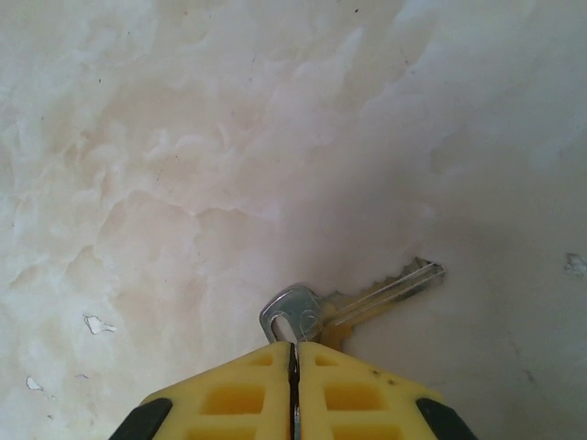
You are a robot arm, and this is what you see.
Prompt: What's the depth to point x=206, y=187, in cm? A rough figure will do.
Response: 11

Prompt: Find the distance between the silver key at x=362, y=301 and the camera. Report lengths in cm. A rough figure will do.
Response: 9

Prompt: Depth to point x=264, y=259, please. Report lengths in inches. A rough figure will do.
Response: 4

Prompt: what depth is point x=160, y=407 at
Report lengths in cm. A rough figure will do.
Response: 6

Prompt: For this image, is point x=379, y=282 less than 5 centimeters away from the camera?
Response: no

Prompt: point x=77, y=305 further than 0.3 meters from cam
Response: no

